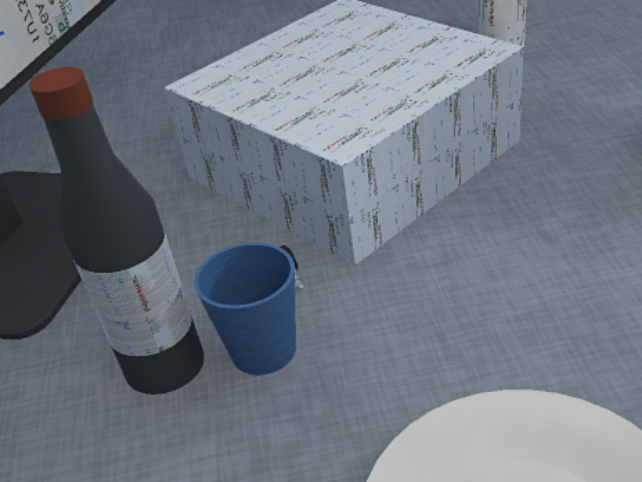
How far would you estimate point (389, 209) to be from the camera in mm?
668

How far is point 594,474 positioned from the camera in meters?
0.466

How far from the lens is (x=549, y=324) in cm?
58.0

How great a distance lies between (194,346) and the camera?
0.578 metres

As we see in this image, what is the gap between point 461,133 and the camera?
27.66 inches

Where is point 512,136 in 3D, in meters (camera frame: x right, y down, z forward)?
(0.185, -0.101, 0.768)

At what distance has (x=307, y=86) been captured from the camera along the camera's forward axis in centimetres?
71.0

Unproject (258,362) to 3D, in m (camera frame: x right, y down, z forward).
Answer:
(-0.045, 0.086, 0.567)

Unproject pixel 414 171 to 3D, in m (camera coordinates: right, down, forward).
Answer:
(0.079, -0.059, 0.673)

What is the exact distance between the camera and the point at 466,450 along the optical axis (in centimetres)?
49.0

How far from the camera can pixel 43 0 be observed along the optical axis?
2.490 ft

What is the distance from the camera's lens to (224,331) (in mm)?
550
